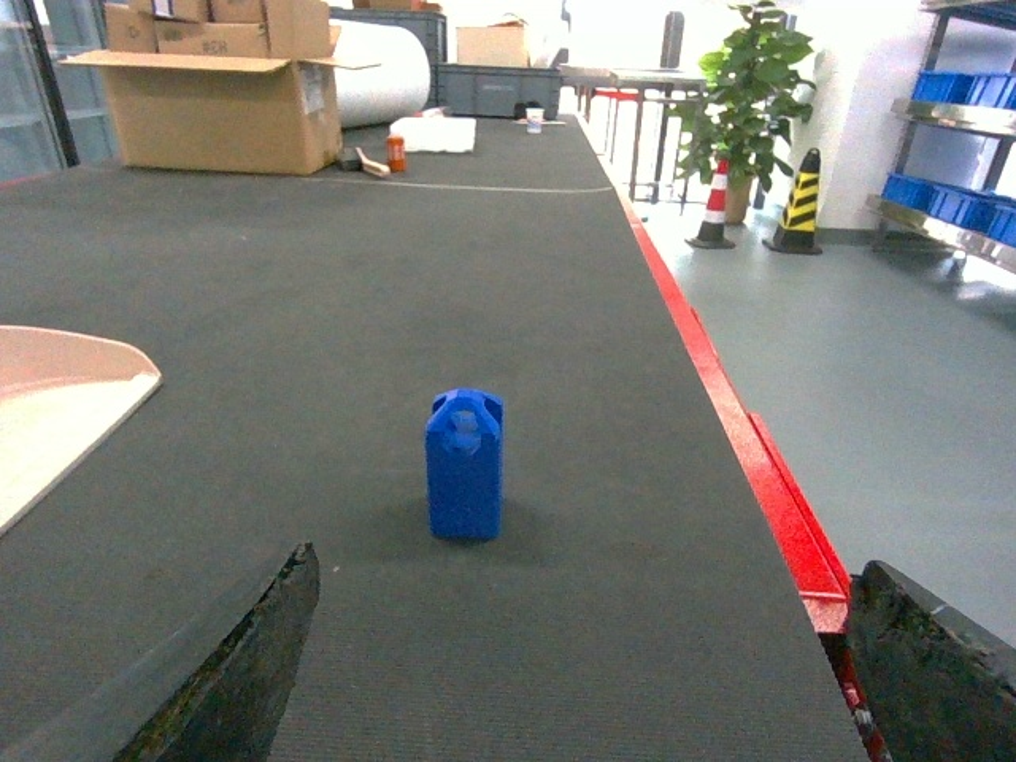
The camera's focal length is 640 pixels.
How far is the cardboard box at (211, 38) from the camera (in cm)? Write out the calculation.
Physical span ≈ 24.9 cm
Edge pixels: (157, 37), (266, 41)
Span in the image = √((266 - 157)² + (41 - 37)²) = 109 px
Depth = focal length × physical span / span in the image = 640 × 24.9 / 109 = 146.2 cm
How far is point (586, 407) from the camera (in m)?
0.582
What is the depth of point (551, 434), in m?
0.538
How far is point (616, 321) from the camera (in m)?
0.779
